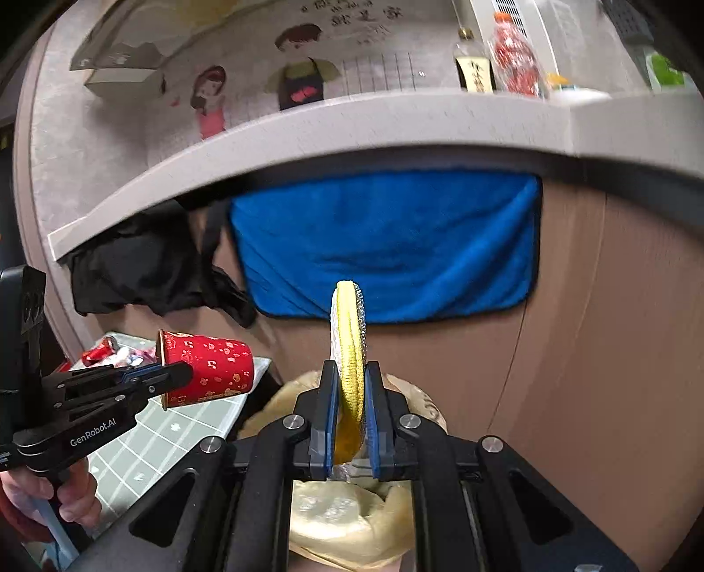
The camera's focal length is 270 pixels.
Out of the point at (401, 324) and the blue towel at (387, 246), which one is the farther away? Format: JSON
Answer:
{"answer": "point at (401, 324)"}
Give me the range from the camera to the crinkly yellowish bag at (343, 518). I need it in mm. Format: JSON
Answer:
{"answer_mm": 185}
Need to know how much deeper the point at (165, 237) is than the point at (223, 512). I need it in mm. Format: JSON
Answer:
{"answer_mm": 291}
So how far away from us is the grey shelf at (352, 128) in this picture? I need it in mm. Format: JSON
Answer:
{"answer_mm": 217}
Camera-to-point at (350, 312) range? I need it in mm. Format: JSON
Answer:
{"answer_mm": 123}
